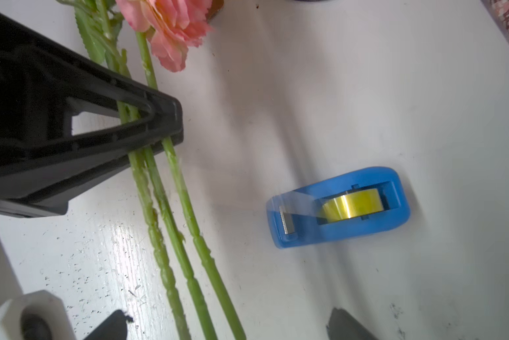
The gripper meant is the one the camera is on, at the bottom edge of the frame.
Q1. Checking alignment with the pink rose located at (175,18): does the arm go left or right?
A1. Left

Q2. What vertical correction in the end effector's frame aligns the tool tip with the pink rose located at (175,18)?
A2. Up by 11.2 cm

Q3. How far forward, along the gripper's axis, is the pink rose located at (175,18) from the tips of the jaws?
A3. ~7.4 cm

